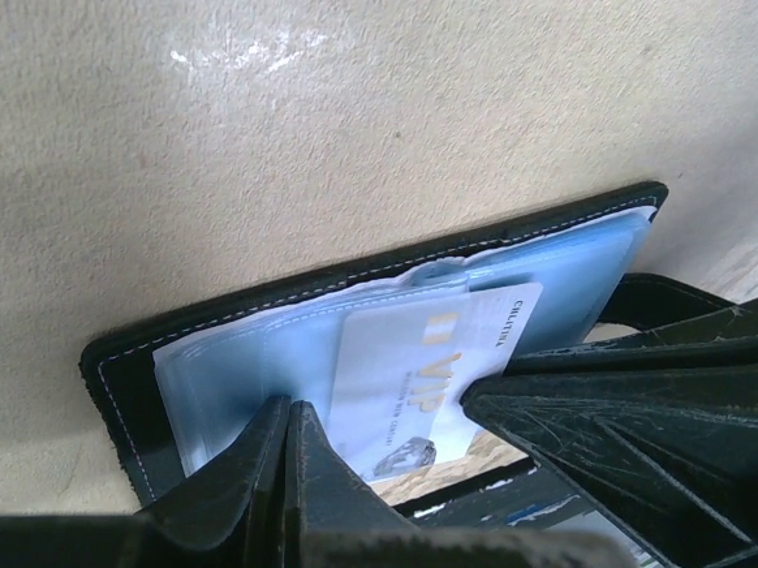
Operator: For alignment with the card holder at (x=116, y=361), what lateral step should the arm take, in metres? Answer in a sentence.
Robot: That's 0.032 meters left.
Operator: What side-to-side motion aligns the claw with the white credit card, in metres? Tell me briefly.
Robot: Just about 0.037 meters right.
